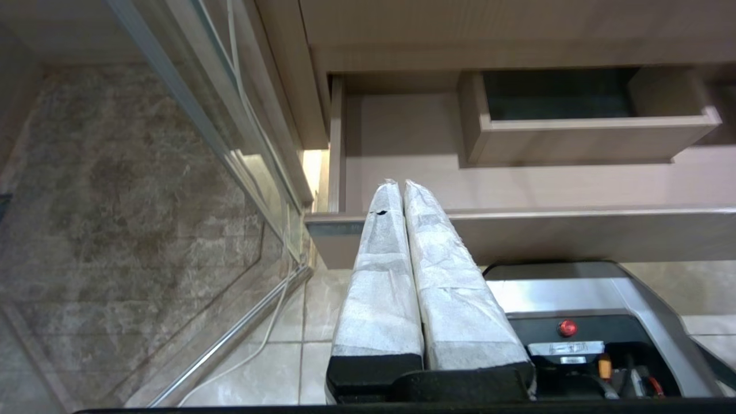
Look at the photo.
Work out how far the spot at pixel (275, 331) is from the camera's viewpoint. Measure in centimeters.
Roughly 80.8 cm.
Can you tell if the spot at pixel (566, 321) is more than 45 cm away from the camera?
yes
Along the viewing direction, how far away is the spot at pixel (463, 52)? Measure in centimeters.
The spot at pixel (463, 52) sits about 55.8 cm away.
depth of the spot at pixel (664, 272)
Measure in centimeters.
I'd say 89.9 cm.
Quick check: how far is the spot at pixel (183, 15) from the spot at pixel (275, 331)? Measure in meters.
Looks like 0.637 m.
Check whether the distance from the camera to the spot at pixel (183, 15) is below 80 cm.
yes
